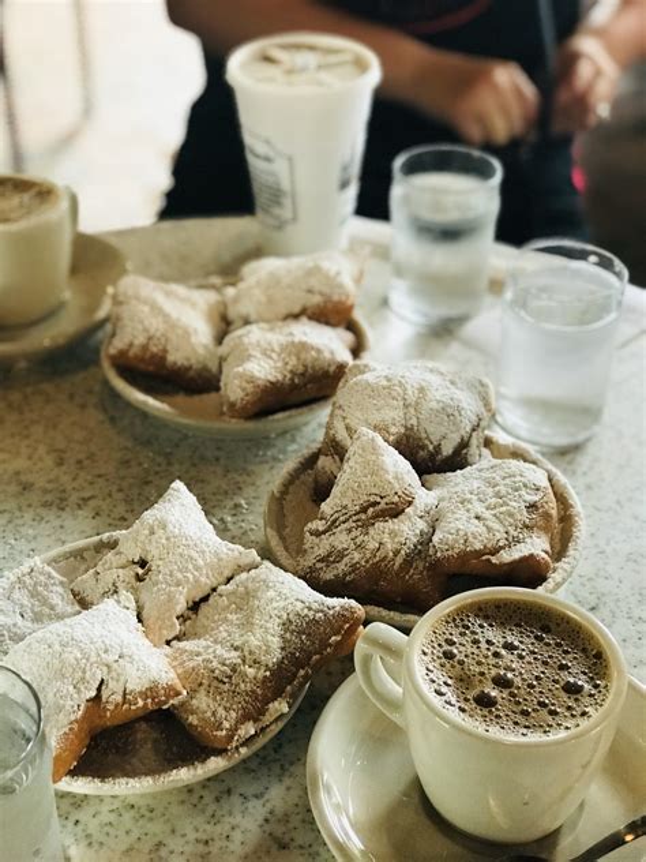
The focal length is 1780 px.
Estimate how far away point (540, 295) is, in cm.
99.8
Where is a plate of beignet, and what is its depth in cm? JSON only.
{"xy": [420, 498], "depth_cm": 83.8}
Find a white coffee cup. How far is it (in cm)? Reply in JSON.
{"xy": [480, 757], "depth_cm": 69.4}
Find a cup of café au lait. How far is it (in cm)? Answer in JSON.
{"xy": [502, 705], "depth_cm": 70.9}
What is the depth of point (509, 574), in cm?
81.5
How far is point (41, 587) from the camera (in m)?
0.80
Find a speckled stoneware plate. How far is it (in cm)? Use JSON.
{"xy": [305, 508], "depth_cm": 88.7}
